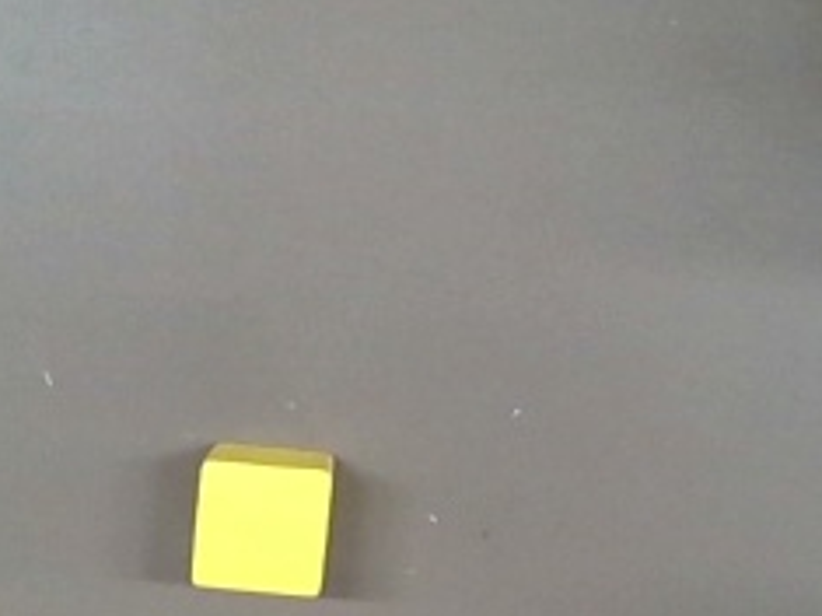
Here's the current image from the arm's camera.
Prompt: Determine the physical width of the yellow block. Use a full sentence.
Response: The true width of the yellow block is 4.9 cm.

